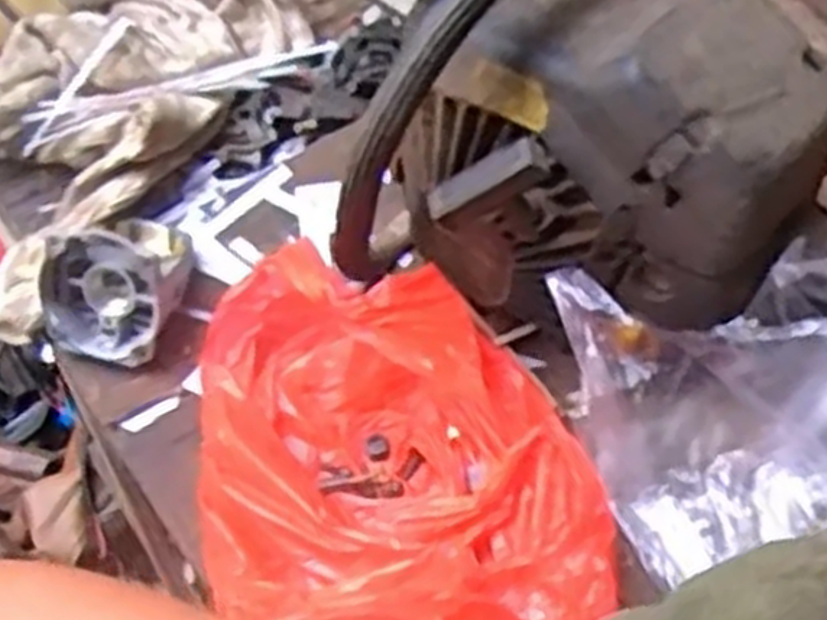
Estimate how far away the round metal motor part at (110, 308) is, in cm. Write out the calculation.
Edge pixels: (104, 230), (105, 364)
Real span ≈ 9.0 cm
Span in the image = √((105 - 104)² + (364 - 230)²) = 134 px
Focal length ≈ 1120 px
Depth = focal length × real span / span in the image = 1120 × 9.0 / 134 = 75.2 cm
